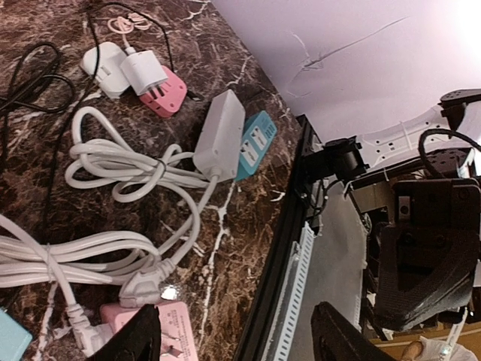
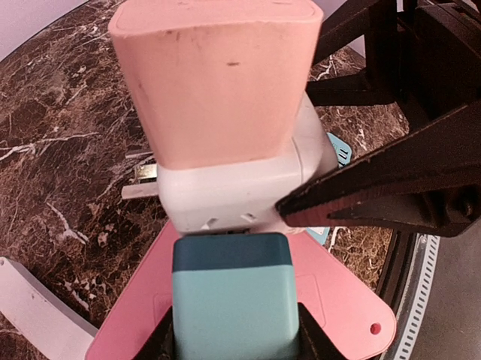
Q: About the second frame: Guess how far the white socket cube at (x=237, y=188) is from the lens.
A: roughly 0.073 m
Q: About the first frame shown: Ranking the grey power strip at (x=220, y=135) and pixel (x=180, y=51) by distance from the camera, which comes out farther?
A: pixel (x=180, y=51)
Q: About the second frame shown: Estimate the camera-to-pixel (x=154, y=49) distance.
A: roughly 0.041 m
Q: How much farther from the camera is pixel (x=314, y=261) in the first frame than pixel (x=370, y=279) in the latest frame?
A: 0.208 m
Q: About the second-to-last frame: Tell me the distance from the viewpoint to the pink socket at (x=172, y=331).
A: roughly 0.168 m
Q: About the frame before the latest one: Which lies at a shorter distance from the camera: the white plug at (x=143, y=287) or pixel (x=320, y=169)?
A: the white plug at (x=143, y=287)
